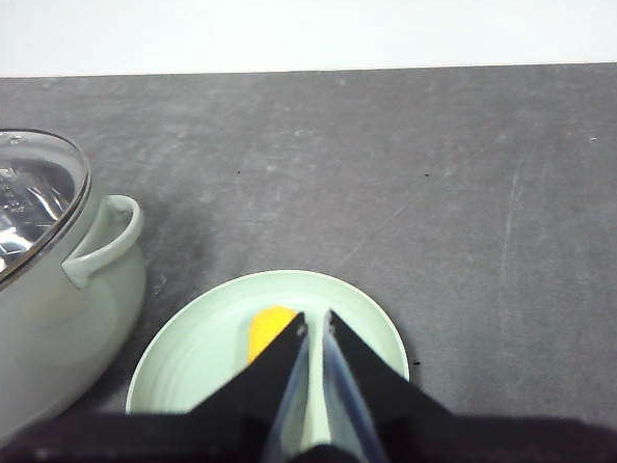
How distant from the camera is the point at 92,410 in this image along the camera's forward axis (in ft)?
1.174

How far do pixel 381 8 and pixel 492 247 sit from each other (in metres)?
0.425

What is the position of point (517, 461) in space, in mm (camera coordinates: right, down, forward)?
(23, 25, 51)

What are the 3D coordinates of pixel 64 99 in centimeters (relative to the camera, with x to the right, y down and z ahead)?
(-40.5, -22.1, 79.2)

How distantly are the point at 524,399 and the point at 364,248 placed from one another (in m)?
0.189

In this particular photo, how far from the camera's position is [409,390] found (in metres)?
0.087

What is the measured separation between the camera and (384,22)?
695 millimetres

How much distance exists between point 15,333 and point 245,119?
1.479 feet

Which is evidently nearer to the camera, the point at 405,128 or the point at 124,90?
the point at 405,128

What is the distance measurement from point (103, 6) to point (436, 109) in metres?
0.554

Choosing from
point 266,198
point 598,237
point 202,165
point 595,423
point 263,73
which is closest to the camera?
point 595,423

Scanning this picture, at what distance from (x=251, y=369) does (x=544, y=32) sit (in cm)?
73.3

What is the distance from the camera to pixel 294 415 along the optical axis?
0.097m

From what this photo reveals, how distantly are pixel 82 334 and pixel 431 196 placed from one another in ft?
1.153

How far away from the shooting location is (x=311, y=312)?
0.393 meters

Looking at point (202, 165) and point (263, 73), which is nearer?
point (202, 165)

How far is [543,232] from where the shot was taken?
44.0cm

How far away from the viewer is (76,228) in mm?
313

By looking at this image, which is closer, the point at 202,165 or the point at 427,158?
the point at 427,158

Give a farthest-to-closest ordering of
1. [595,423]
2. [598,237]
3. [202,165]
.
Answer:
[202,165], [598,237], [595,423]

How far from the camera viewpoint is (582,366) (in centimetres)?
33.7

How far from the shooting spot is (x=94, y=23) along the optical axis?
2.577 feet

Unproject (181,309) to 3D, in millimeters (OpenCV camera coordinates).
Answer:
(-104, 65, 387)
